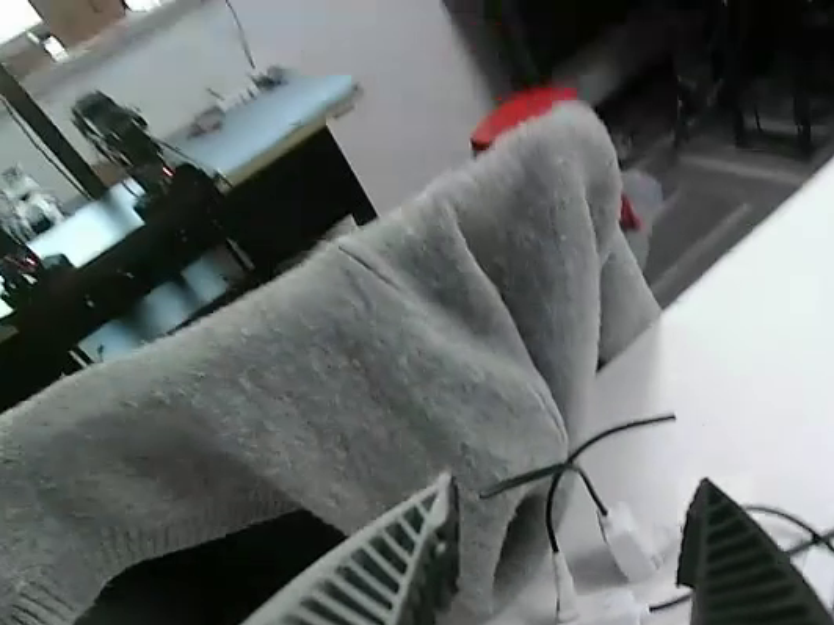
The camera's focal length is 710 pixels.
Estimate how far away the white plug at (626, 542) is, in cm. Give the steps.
Real size ≈ 4.3 cm
Edges: (600, 528), (662, 563)
Size in the image = √((662 - 600)² + (563 - 528)²) = 71 px
Depth = focal length × real size / size in the image = 710 × 4.3 / 71 = 43.0 cm
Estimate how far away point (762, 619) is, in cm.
9.5
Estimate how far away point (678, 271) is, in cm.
167.8
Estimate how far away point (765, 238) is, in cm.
61.8
